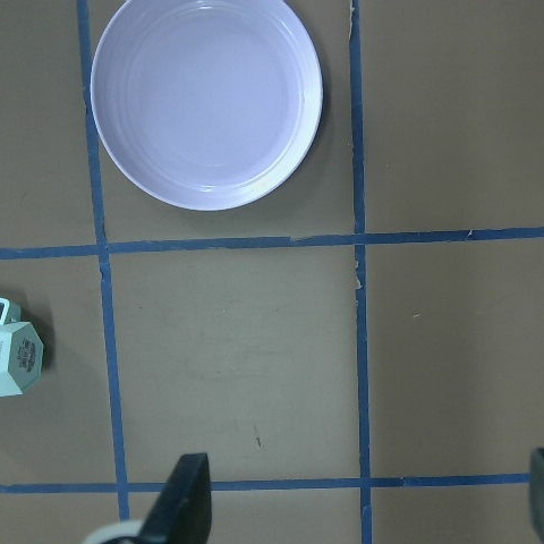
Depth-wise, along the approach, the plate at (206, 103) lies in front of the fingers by 33.2 centimetres.
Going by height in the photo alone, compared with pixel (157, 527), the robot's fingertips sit higher.
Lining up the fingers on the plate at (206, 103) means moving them 12.2 centimetres left and 17.4 centimetres up.
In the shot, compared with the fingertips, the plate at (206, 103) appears higher.
